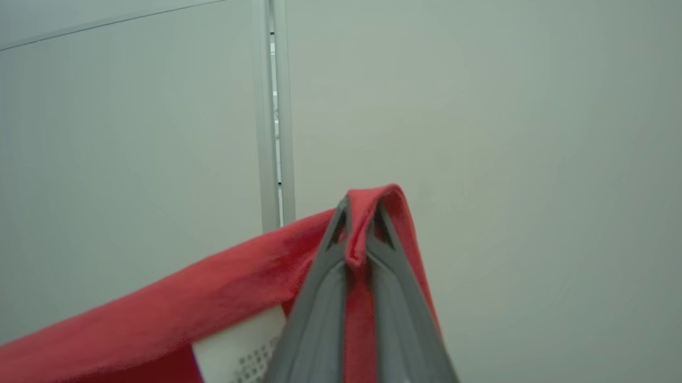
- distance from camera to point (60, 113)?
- About 30.5 in.
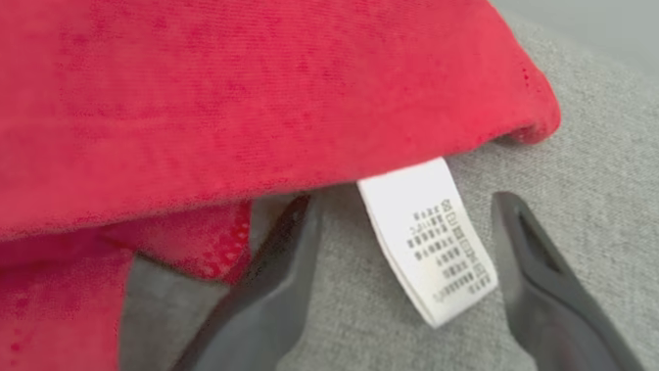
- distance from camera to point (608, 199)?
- About 6.0 in.
